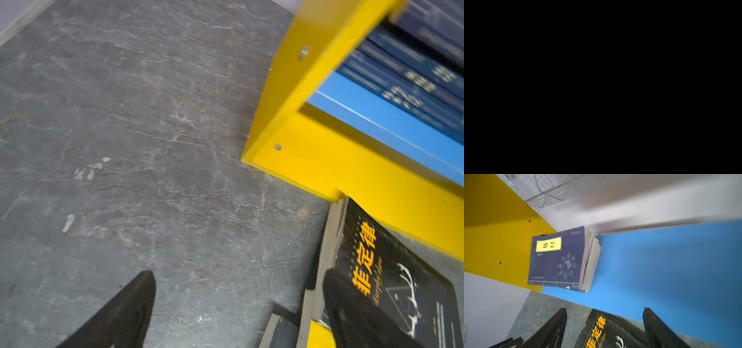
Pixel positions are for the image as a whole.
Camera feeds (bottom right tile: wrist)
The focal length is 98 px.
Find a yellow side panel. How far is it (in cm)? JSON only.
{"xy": [494, 234], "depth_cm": 22.3}
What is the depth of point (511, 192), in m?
0.250
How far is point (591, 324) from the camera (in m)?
0.316
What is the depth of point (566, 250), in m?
0.237
